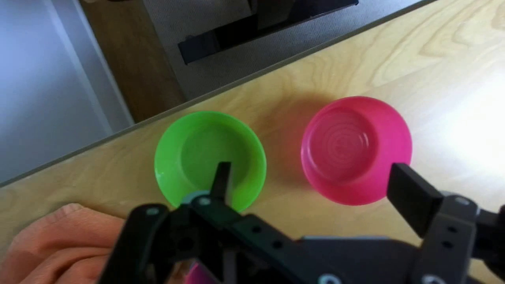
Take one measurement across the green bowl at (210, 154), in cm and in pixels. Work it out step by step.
Actual size ≈ 12.6 cm
Edges: (154, 156), (266, 164)
Size in pixels = √((266 - 154)² + (164 - 156)²) = 112 px
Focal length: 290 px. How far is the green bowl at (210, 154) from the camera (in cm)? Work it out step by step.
Distance from the camera = focal length · actual size / size in pixels = 290 · 12.6 / 112 = 32.6 cm
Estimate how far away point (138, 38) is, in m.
1.08
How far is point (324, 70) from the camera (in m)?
0.34
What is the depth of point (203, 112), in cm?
30.9
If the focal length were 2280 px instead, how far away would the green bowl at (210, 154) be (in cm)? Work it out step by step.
Distance from the camera = focal length · actual size / size in pixels = 2280 · 12.6 / 112 = 256.5 cm
